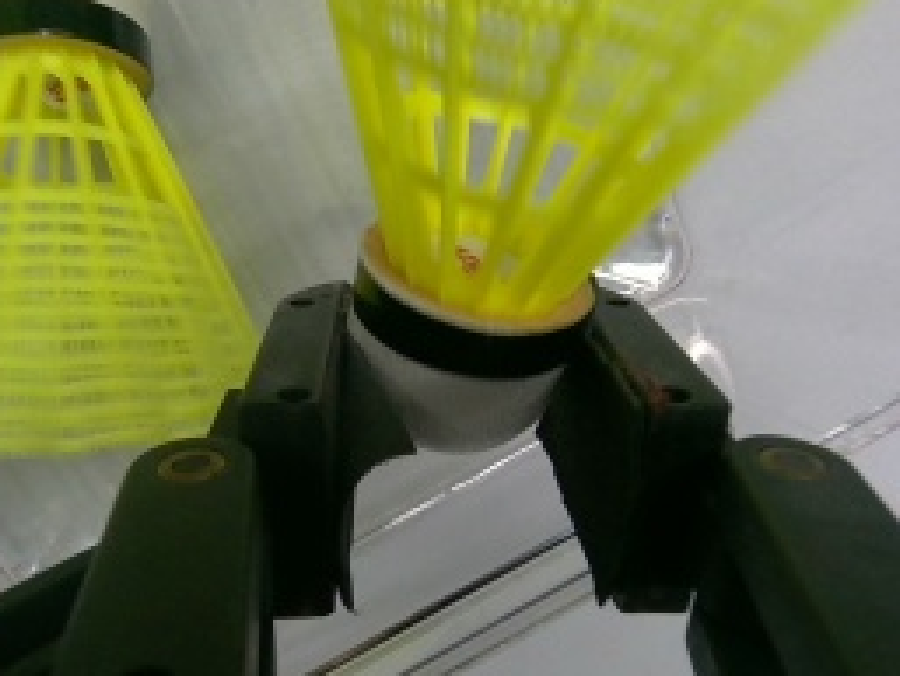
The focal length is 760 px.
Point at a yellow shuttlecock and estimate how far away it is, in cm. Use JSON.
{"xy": [61, 334], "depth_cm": 9.5}
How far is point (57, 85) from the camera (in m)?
0.102
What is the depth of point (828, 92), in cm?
15.9
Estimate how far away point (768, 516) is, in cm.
6.9
